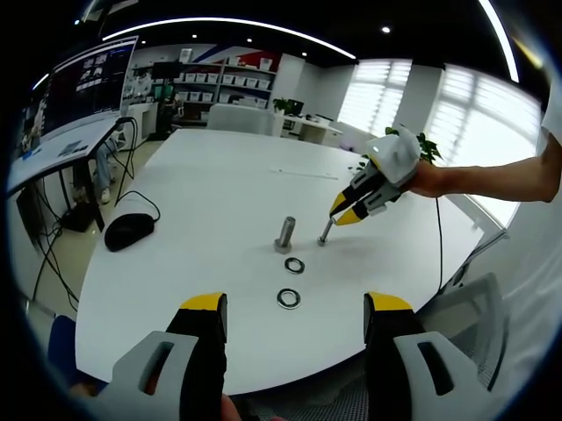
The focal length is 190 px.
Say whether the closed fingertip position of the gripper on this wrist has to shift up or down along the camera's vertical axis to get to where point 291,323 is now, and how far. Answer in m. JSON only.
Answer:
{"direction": "down", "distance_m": 0.093}

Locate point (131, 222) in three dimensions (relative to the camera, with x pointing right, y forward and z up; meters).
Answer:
(-0.287, 0.243, -0.014)

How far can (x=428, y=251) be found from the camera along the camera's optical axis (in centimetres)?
47.7

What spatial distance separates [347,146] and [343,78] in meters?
2.062

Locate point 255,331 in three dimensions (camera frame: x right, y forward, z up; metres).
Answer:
(-0.045, 0.205, -0.152)

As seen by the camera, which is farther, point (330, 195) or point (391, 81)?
point (391, 81)

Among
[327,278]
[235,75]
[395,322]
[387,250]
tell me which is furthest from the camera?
[235,75]

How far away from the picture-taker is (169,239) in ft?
0.921

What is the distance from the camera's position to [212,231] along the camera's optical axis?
1.092 ft

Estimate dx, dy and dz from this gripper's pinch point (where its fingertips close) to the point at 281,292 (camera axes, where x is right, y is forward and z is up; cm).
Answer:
(-1.7, 15.0, -6.1)

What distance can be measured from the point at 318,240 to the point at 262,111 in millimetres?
1038

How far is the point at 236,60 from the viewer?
351.2 cm

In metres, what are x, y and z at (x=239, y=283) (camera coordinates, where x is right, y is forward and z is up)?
(-0.077, 0.260, -0.105)

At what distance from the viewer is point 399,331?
0.201 feet

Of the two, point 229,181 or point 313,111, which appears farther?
point 313,111

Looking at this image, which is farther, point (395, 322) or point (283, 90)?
point (283, 90)

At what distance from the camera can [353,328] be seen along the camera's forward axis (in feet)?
0.771

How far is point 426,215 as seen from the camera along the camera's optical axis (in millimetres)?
762

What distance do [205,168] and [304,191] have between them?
329mm

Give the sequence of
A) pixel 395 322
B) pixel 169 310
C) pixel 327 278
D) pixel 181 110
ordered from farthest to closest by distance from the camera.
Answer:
pixel 181 110 → pixel 327 278 → pixel 169 310 → pixel 395 322

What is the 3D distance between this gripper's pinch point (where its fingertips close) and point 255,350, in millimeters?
136

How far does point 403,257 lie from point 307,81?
19.491 feet

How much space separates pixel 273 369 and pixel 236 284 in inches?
5.38

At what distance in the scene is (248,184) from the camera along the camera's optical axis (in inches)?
20.47

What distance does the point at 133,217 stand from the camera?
0.254 m

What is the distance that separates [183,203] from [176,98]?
4.766m

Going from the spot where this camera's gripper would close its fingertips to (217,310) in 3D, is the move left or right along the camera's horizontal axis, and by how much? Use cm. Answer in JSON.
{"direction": "left", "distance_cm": 4.2}
